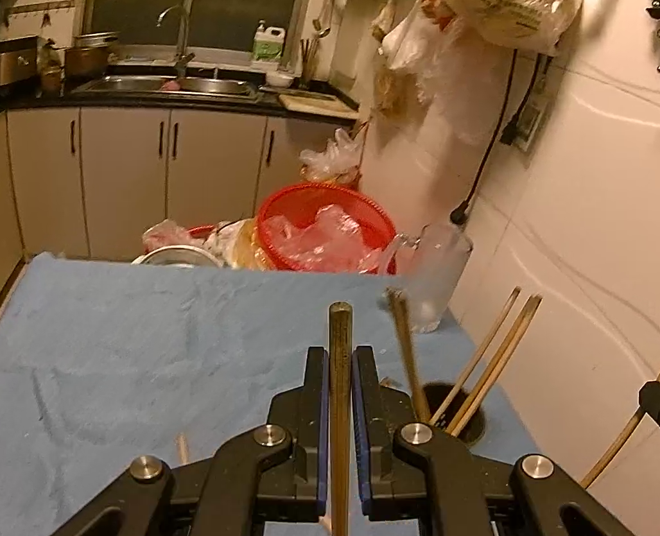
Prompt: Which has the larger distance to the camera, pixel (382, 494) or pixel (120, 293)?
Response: Pixel (120, 293) is more distant.

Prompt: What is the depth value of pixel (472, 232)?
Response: 769 mm, roughly.

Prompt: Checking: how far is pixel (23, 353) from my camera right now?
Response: 367 mm.

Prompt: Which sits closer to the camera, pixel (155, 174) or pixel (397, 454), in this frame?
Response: Pixel (397, 454), I think.

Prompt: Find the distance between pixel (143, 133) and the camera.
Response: I'd say 1278 mm.

